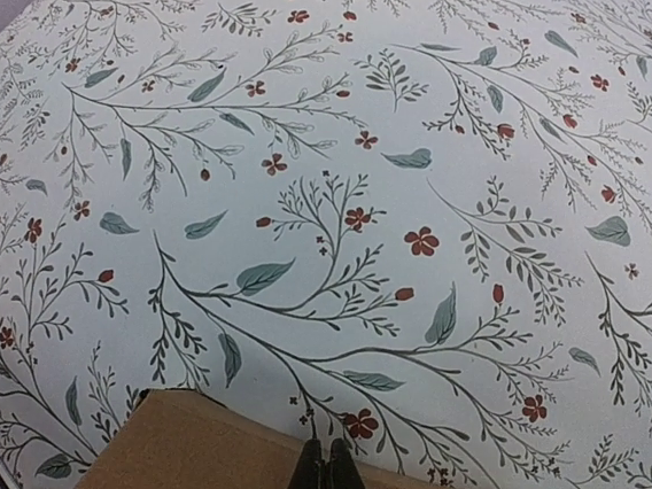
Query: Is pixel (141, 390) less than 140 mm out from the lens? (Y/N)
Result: N
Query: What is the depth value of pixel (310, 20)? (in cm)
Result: approx. 26 cm
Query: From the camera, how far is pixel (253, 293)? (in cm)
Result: approx. 20 cm
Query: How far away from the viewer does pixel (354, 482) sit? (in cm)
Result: approx. 7 cm
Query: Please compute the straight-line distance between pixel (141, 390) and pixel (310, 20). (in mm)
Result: approx. 274 mm
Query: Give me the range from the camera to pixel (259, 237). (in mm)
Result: approx. 206 mm
